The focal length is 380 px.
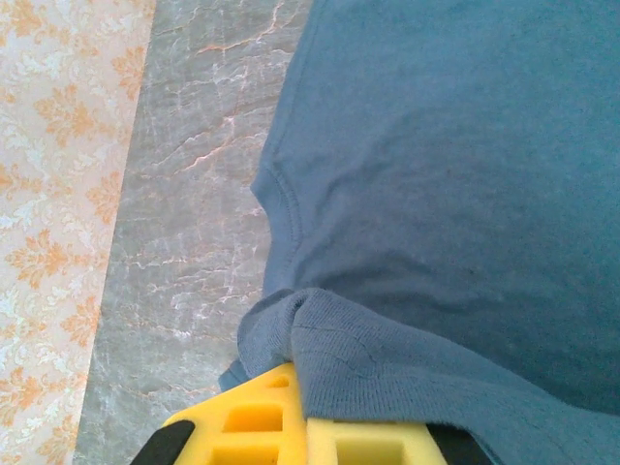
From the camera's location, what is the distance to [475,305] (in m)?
0.205

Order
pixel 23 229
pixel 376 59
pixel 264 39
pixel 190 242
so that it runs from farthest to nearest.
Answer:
pixel 23 229 → pixel 190 242 → pixel 264 39 → pixel 376 59

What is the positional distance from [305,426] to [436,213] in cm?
17.9

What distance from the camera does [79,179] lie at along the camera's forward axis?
38.9 centimetres

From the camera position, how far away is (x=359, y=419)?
2.46 inches

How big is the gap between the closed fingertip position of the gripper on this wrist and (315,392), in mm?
24

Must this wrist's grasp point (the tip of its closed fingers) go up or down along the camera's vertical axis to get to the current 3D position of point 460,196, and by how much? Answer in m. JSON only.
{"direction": "up", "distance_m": 0.056}

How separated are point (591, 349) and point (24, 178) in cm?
44.2

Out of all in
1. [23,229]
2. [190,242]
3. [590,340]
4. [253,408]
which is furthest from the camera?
[23,229]

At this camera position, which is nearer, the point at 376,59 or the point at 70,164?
the point at 376,59

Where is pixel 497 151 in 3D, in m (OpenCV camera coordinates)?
(0.106, -0.045, 0.208)

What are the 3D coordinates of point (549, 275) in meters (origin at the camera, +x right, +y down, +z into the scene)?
(0.125, 0.022, 0.193)

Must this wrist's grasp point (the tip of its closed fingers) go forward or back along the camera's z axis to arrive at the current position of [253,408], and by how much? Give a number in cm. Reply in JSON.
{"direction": "back", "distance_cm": 2.2}

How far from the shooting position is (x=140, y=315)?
1.134 feet

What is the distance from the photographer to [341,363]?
2.94 inches

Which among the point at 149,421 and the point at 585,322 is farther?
the point at 149,421

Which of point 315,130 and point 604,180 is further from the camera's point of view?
point 315,130

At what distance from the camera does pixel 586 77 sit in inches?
7.60

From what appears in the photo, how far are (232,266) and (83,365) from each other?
0.874 ft

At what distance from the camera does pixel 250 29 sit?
30.5 centimetres

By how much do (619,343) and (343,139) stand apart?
0.183 m

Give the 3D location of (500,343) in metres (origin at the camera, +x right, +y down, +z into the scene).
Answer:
(0.103, 0.058, 0.199)

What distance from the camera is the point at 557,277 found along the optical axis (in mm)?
192

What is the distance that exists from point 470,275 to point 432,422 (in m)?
0.163

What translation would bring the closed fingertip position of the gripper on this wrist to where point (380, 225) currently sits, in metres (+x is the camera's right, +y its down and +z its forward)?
(0.044, -0.040, 0.135)

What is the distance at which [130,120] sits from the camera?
0.425 m

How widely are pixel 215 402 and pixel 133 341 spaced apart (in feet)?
1.046
